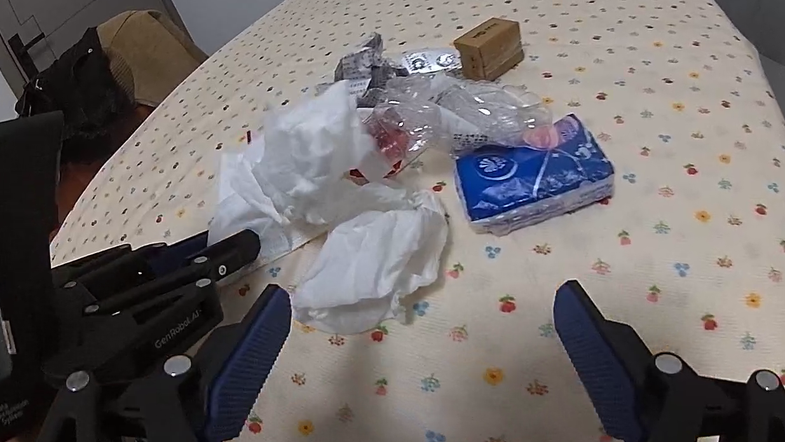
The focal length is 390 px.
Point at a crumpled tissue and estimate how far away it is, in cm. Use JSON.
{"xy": [376, 259], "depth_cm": 15.0}
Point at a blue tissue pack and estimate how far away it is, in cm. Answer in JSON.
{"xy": [535, 183], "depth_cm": 17.4}
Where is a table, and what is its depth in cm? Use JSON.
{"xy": [643, 100], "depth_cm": 22.1}
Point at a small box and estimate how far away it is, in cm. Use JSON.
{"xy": [489, 48], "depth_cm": 25.9}
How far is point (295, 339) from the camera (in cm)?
16.9
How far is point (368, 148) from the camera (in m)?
0.17
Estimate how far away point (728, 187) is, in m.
0.16
